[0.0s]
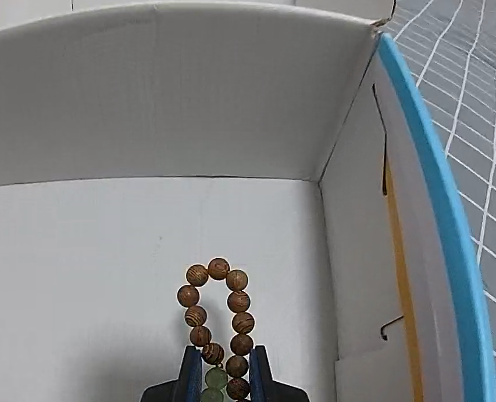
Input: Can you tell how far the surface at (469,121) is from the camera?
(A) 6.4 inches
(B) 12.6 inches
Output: (B)
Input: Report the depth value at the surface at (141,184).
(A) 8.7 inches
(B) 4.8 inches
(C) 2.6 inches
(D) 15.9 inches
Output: (A)
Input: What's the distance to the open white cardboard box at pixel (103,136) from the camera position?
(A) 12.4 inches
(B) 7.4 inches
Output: (B)
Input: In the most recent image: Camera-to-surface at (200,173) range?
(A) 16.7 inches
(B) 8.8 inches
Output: (B)
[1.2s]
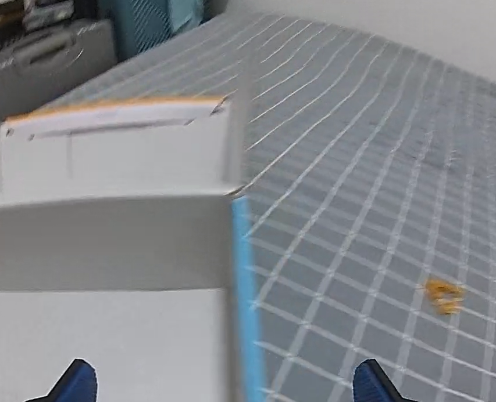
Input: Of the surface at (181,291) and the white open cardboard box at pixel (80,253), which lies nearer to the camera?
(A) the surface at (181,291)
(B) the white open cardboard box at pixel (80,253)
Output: (B)
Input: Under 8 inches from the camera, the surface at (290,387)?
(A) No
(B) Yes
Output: (A)
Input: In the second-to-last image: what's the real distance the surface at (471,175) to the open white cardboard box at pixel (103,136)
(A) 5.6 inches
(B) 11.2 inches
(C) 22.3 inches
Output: (B)
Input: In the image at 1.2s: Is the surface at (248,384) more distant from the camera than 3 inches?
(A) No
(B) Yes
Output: (B)
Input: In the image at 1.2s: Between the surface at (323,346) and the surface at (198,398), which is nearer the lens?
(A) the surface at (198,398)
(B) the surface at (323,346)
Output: (A)
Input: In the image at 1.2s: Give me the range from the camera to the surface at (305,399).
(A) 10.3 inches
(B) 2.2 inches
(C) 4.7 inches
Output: (A)
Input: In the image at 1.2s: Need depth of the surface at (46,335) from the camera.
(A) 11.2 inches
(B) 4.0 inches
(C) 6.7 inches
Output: (A)
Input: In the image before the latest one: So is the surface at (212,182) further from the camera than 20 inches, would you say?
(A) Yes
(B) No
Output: (B)
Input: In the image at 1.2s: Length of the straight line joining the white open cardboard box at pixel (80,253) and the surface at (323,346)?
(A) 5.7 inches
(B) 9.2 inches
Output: (B)
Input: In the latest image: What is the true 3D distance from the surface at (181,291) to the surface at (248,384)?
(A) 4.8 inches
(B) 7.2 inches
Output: (B)
